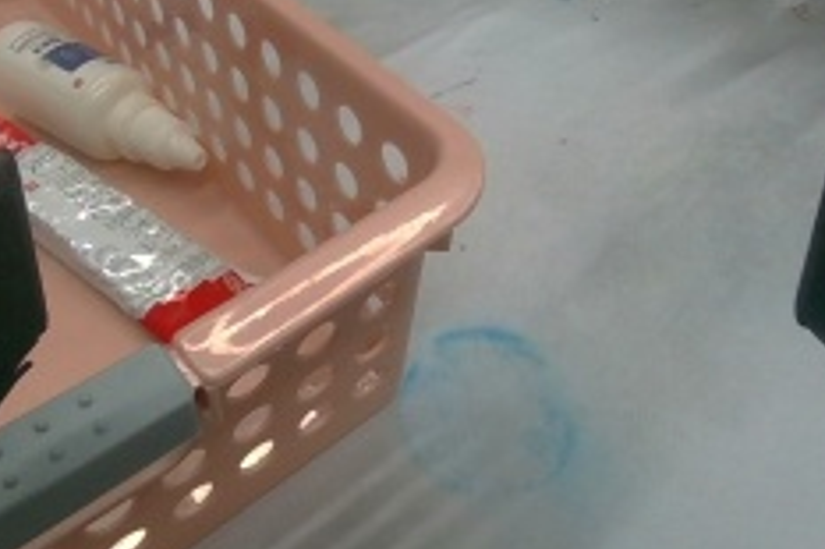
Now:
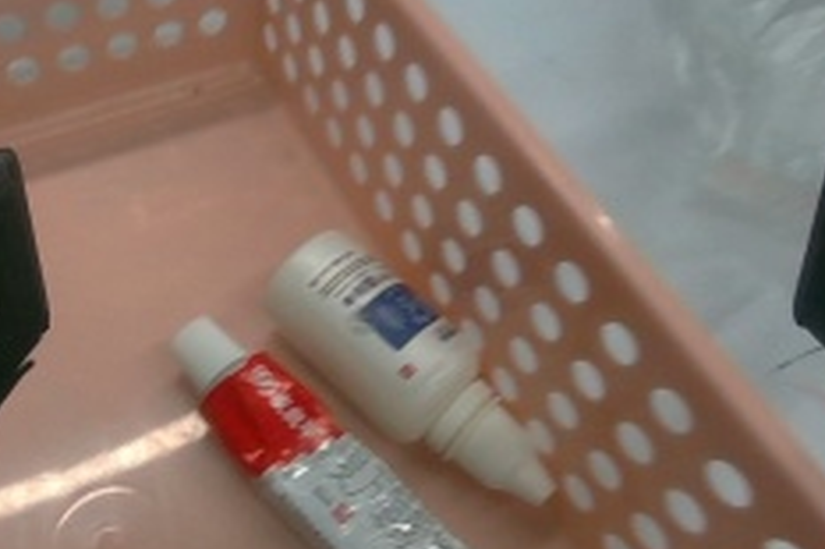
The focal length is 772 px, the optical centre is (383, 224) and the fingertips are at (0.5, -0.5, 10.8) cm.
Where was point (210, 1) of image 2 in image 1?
out of view
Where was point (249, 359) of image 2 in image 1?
out of view
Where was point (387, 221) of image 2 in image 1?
[91, 25]
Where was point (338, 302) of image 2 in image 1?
[28, 53]
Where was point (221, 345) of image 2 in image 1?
out of view
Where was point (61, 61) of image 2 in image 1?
out of view
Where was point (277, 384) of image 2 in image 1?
out of view
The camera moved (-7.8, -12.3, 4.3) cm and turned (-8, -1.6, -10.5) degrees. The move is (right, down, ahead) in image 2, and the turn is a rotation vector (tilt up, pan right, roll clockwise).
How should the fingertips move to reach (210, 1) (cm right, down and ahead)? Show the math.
Match in image 1: out of view, so can't triangulate
Depth by eye ≈ 24.1 cm
Right of the camera = (x - centre x) · depth / focal length = (210 - 383) · 24.1 / 772 = -5.4 cm
Down from the camera = (y - centre y) · depth / focal length = (1 - 224) · 24.1 / 772 = -7.0 cm
Offset = (right, down, depth) - fingertips = (-5.4, -7.0, 24.1) - (0.5, -0.5, 10.8) = (-5.9, -6.5, 13.3) cm
Is that point where the fingertips would close? no
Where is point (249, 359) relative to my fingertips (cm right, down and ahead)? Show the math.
Match in image 1: out of view, so can't triangulate
Depth by eye ≈ 18.5 cm
Right of the camera = (x - centre x) · depth / focal length = (249 - 383) · 18.5 / 772 = -3.2 cm
Down from the camera = (y - centre y) · depth / focal length = (359 - 224) · 18.5 / 772 = 3.2 cm
Offset = (right, down, depth) - fingertips = (-3.2, 3.2, 18.5) - (0.5, -0.5, 10.8) = (-3.7, 3.7, 7.7) cm
Is that point where the fingertips would close? no
